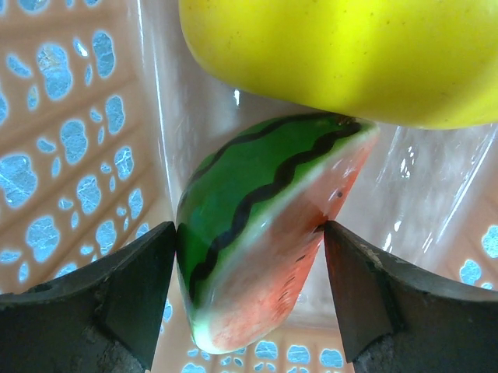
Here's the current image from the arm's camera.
the watermelon slice real-world length: 0.106 m
the watermelon slice_width: 0.066 m
the watermelon slice distance from lens: 0.106 m
